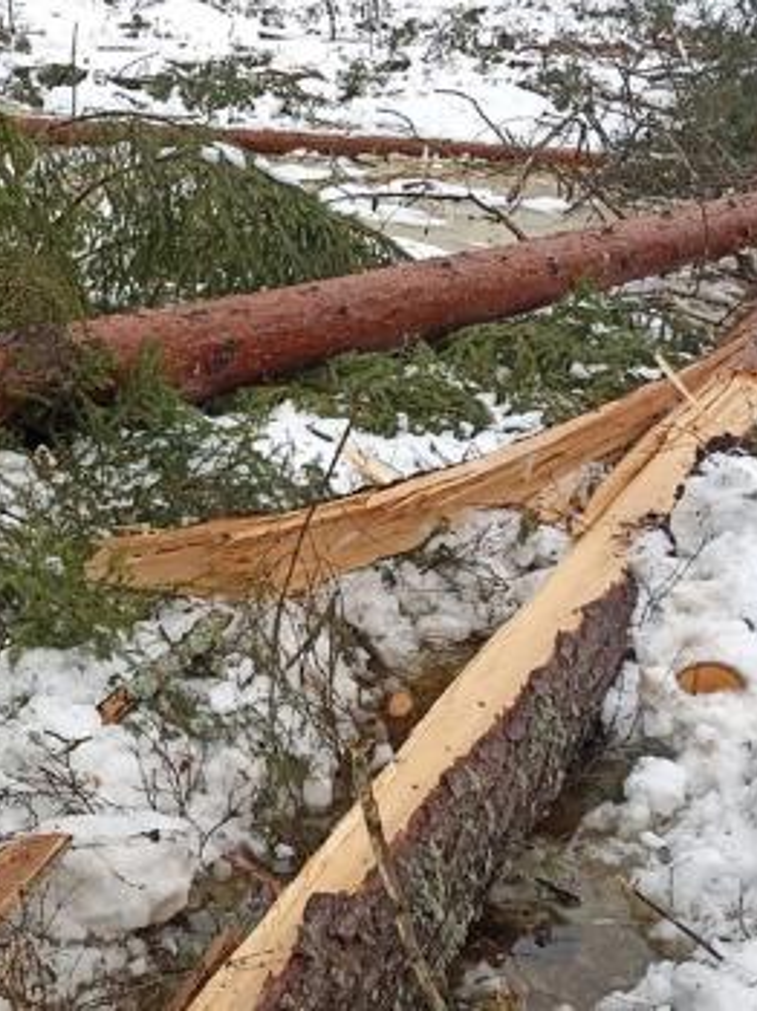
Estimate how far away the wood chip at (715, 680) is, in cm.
326.8
